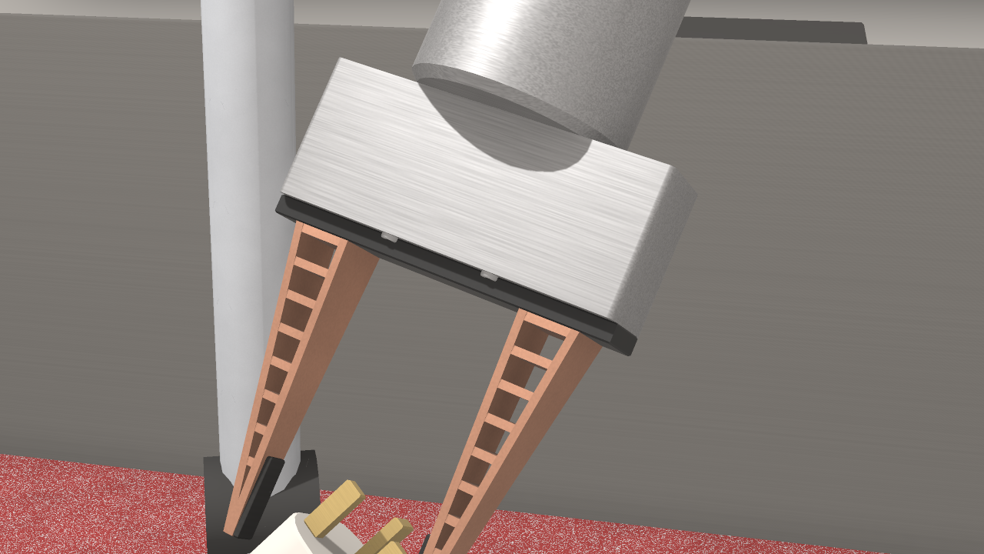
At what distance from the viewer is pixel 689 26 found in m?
2.157

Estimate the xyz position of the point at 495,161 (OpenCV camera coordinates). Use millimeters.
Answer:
(1, -32, 396)

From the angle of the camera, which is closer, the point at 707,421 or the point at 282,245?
the point at 282,245

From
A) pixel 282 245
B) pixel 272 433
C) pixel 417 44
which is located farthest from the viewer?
pixel 417 44

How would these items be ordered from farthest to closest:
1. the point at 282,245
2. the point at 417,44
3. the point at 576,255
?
the point at 417,44
the point at 282,245
the point at 576,255

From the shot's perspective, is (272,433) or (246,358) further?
(246,358)

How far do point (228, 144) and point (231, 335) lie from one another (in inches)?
4.66

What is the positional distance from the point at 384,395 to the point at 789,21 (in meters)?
1.221

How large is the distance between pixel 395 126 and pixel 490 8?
0.156ft

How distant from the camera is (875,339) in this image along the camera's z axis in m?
1.202

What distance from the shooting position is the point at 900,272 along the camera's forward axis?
1.182 meters

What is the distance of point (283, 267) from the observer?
32.00 inches

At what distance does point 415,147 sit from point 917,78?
828 millimetres

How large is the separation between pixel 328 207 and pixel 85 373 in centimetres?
104.7

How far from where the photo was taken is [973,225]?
115.9 centimetres

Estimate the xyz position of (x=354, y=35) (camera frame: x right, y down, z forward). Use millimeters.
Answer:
(-121, -212, 1238)

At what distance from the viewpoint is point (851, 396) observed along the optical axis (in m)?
1.219

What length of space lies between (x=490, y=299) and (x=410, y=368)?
913 mm

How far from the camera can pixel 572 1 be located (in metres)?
0.381

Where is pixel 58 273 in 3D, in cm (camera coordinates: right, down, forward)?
(-42.1, -0.3, 136.9)

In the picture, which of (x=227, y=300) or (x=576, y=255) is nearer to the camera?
(x=576, y=255)

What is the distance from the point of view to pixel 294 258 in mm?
417

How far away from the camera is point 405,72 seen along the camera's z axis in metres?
1.236
